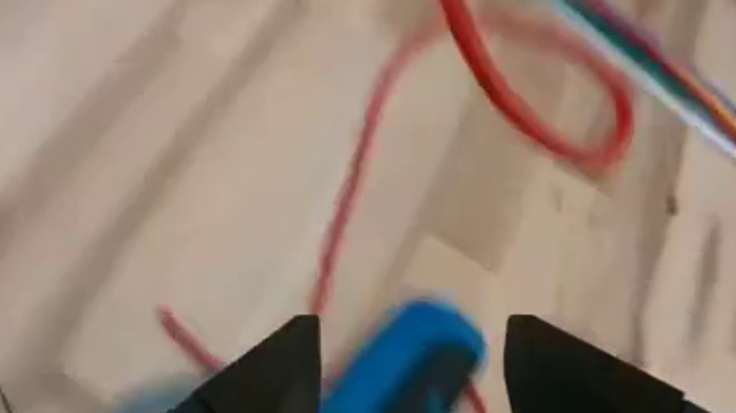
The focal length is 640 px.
What distance is the surface at x=559, y=402 from the camera at, in m?
roughly 0.080 m
What distance is the surface at x=640, y=278 from the camera at, in m?
roughly 0.349 m
What distance is the surface at x=418, y=52 from the camera at, in m?
roughly 0.377 m
What distance is the surface at x=95, y=46 from the camera at, in m?
roughly 0.318 m
What distance is the surface at x=719, y=364 from the camera at, in m?
roughly 0.337 m
What distance is the surface at x=12, y=20 from the camera at, in m?
roughly 0.312 m
